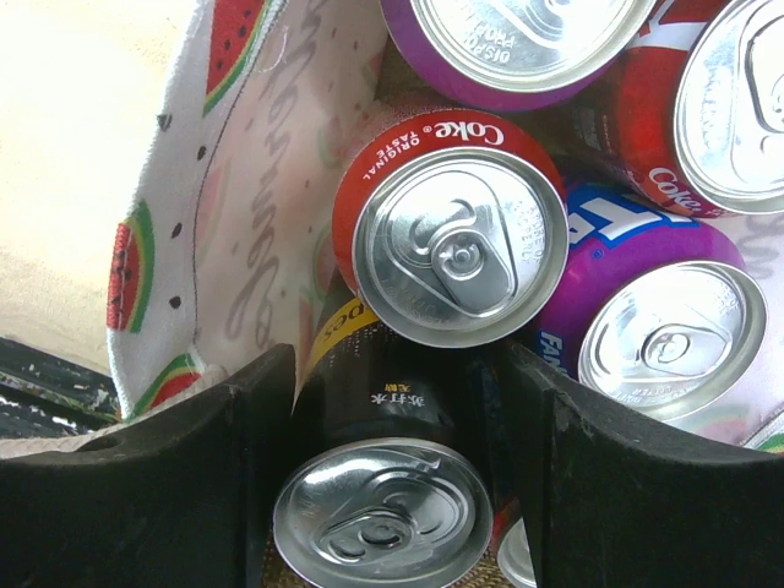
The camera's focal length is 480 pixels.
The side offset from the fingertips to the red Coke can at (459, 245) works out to 0.016 m to the right.
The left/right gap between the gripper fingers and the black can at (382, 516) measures 0.003 m to the left.
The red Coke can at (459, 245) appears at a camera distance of 0.118 m.
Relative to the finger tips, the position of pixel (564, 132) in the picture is higher.
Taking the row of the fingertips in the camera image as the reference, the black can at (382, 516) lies below it.
